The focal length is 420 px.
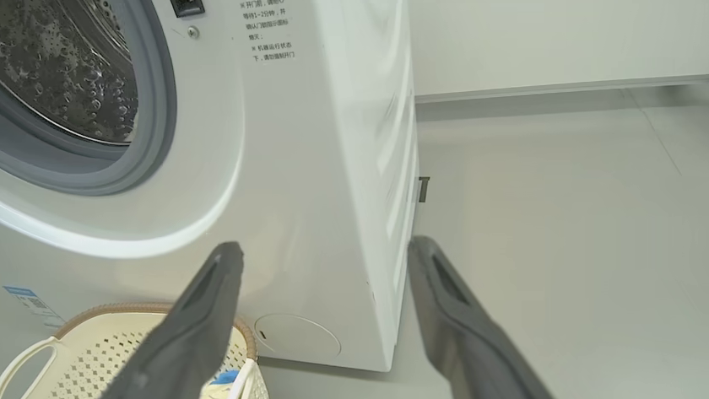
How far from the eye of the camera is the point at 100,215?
0.444 metres

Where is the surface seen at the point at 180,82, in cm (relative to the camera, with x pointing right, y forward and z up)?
(-13.6, 31.4, 9.2)

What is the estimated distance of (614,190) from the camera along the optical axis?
0.705 metres

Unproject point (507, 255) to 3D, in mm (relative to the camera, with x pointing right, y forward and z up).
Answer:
(228, 643, -84)

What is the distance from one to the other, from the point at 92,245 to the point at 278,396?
0.297 meters

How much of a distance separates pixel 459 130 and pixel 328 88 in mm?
684

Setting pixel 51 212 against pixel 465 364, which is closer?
pixel 465 364

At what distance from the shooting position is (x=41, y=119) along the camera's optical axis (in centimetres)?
47.0

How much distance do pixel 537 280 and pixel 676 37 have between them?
0.526 meters

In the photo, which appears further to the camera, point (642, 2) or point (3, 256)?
point (642, 2)

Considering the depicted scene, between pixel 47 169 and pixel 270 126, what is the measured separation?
0.293 metres

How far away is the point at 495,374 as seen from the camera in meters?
0.072

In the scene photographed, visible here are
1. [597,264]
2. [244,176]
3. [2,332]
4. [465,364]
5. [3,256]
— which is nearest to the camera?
[465,364]

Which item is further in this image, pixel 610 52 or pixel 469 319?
pixel 610 52

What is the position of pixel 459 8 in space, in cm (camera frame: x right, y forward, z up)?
(18.3, 74.2, 33.6)

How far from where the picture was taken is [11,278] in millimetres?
548

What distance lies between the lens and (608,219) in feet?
2.173

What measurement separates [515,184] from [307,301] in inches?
18.82

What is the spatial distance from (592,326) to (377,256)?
12.47 inches

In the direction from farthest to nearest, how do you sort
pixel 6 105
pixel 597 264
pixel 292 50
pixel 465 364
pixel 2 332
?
pixel 2 332 → pixel 597 264 → pixel 6 105 → pixel 292 50 → pixel 465 364

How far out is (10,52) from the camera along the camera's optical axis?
464 mm

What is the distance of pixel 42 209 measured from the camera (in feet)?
1.500

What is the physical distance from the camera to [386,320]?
46.8 centimetres
